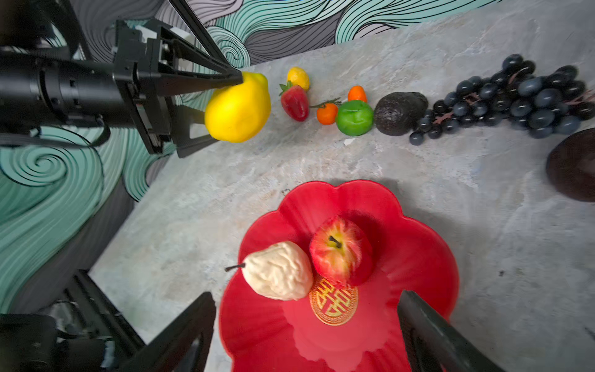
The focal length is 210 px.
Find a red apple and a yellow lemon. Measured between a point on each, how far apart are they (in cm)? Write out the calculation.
Red apple: pixel (339, 244), depth ≈ 21.2 cm
Yellow lemon: pixel (238, 106), depth ≈ 23.3 cm
Gap across the image ≈ 17.6 cm
Depth gap = 23.3 - 21.2 = 2.1 cm
Distance = √(gap across the image² + depth gap²) = √(17.6² + 2.1²) = 17.7 cm
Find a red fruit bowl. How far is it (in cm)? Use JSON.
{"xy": [275, 336], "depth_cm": 24.7}
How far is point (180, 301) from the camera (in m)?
0.349
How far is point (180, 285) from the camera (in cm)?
36.7
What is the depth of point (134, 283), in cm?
41.9
